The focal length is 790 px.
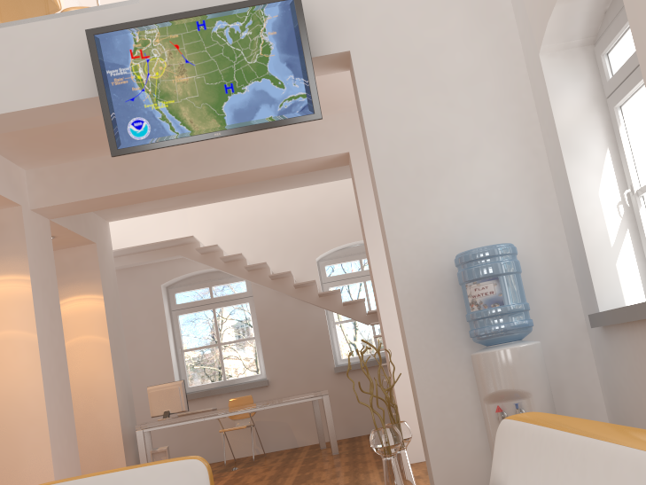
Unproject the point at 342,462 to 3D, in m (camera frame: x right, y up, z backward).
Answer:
(0.21, -2.31, -8.25)

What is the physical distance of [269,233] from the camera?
37.9 feet

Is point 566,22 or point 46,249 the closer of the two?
point 566,22

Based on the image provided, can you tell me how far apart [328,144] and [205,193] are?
2682 millimetres

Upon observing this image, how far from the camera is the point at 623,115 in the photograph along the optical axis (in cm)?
466

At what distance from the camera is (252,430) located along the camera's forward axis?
10.3m

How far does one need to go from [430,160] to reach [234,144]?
10.0 ft

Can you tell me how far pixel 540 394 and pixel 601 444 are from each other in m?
2.59

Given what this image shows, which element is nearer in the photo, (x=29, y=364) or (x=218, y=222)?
(x=29, y=364)

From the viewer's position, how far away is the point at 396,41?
17.2 feet

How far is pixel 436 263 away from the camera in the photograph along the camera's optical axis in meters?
4.98

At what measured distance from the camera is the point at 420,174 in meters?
5.08

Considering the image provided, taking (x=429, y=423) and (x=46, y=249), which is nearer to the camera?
(x=429, y=423)

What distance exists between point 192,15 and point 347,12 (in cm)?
103

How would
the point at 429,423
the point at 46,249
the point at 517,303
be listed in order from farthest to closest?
the point at 46,249 → the point at 429,423 → the point at 517,303

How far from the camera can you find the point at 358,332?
43.9 feet

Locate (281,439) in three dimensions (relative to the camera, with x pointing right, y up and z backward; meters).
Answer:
(-0.59, -2.78, -11.08)

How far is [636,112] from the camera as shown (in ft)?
15.7

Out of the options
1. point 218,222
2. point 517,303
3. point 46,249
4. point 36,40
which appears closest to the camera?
point 517,303

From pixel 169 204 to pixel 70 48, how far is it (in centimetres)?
483

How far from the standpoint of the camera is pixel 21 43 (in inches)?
209

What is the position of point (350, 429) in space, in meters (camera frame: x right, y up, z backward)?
(0.39, -2.64, -11.07)

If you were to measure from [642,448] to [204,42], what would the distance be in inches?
159
